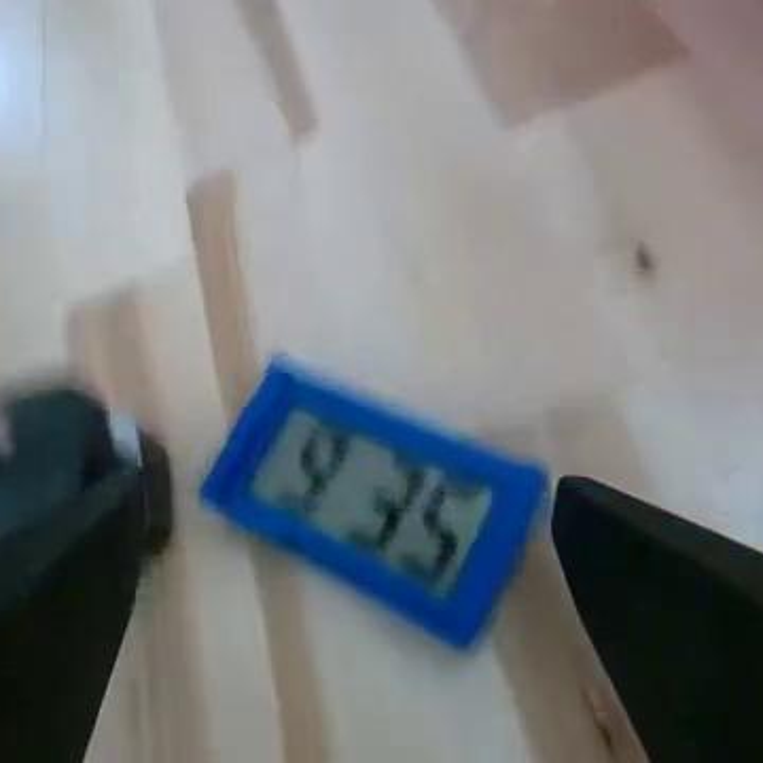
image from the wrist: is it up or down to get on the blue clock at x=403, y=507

down

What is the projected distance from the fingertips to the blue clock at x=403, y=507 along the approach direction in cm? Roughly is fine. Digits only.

2

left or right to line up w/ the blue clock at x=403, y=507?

right

